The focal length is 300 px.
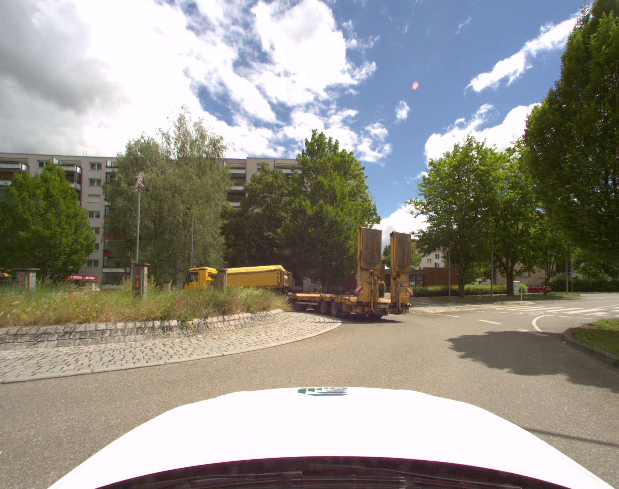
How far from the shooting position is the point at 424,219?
33261 millimetres

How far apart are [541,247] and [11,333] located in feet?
132

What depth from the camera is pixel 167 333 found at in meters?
6.98

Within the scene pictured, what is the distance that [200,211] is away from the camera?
96.4ft

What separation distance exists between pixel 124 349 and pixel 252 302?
406 cm

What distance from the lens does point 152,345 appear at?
618 centimetres

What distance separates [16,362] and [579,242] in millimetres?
13225

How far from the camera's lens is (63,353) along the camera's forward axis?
558 cm

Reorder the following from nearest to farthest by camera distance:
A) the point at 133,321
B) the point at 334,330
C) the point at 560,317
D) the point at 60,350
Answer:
the point at 60,350 < the point at 133,321 < the point at 334,330 < the point at 560,317

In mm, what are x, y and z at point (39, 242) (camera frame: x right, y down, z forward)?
(-17722, -55, 20682)

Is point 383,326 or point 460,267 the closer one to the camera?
point 383,326

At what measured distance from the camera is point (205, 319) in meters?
7.87

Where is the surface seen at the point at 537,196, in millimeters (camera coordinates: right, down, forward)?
(7485, -1543, 9913)

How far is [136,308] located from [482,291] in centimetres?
4007

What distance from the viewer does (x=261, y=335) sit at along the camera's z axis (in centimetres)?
750

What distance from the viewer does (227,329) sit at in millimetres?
8014

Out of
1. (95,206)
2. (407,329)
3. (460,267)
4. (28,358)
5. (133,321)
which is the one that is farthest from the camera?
(95,206)

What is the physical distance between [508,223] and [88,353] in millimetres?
42241

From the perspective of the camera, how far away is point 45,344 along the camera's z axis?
6067 millimetres

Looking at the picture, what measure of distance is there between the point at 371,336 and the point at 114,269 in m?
54.4

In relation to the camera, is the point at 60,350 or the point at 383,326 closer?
the point at 60,350

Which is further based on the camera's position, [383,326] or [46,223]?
[46,223]

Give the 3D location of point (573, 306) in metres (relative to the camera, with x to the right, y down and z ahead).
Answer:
(17.32, 4.02, 19.11)
